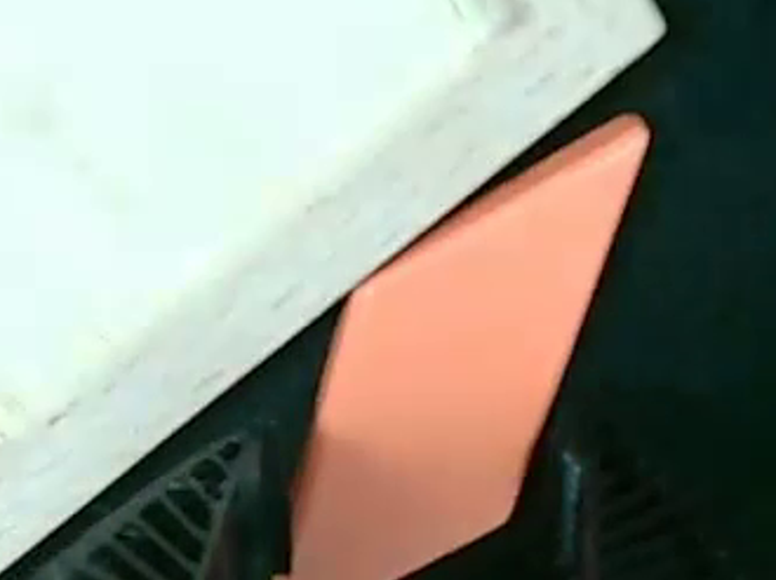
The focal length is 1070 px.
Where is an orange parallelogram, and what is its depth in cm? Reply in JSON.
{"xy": [457, 351], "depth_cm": 12.7}
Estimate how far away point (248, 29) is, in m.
0.112
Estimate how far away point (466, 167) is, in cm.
11.7
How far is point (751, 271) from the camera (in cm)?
12.8
